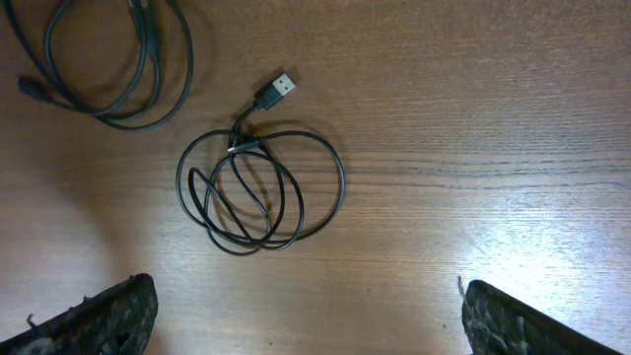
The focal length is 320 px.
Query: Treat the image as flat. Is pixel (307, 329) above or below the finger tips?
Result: below
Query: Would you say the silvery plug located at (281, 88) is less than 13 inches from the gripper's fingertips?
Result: yes
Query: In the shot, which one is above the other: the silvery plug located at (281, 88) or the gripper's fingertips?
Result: the silvery plug located at (281, 88)
